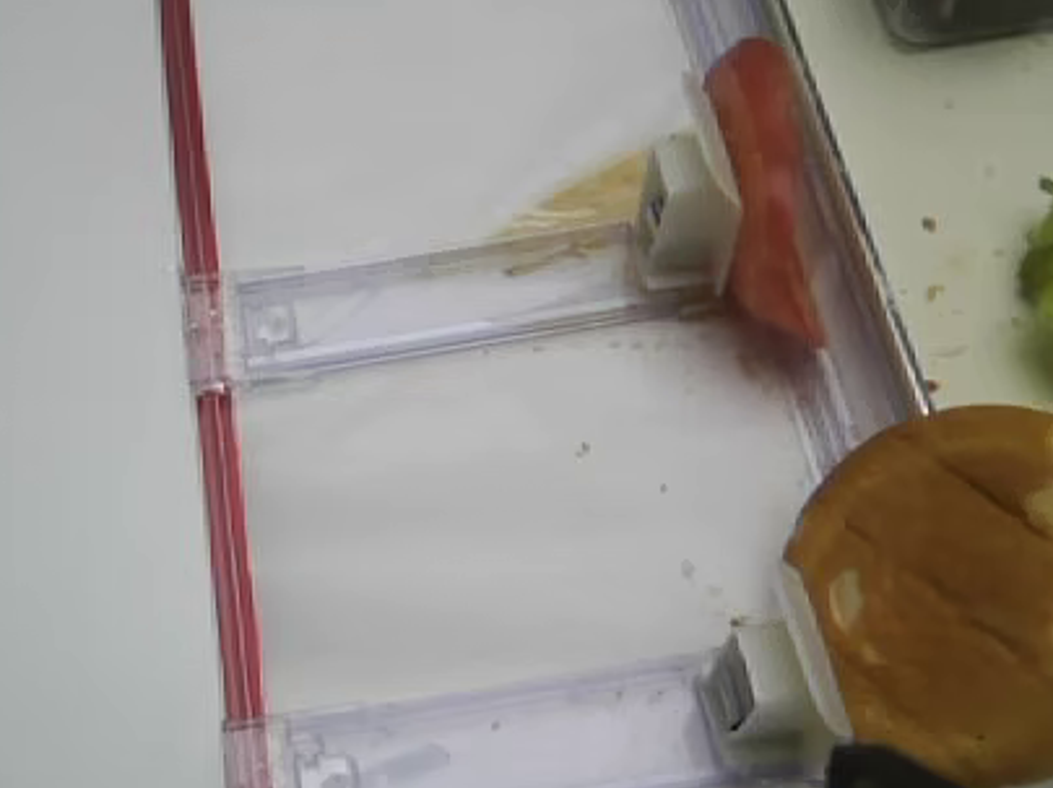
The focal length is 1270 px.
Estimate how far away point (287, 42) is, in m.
0.42
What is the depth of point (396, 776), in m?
0.32
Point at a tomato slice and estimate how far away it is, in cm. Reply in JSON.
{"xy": [747, 87], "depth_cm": 33.4}
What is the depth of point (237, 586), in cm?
34.5
